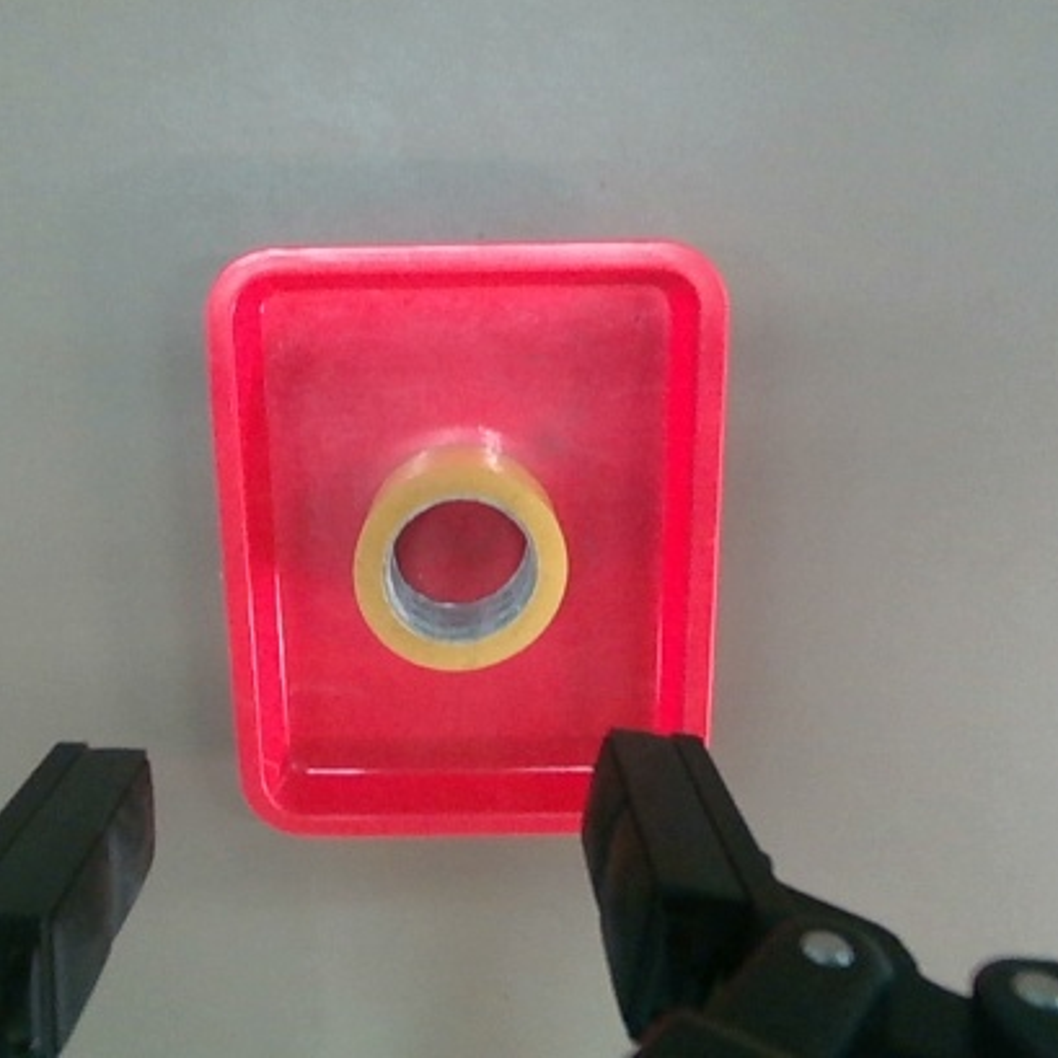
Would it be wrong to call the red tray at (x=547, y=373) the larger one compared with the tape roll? no
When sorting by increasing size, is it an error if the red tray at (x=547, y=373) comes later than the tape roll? no
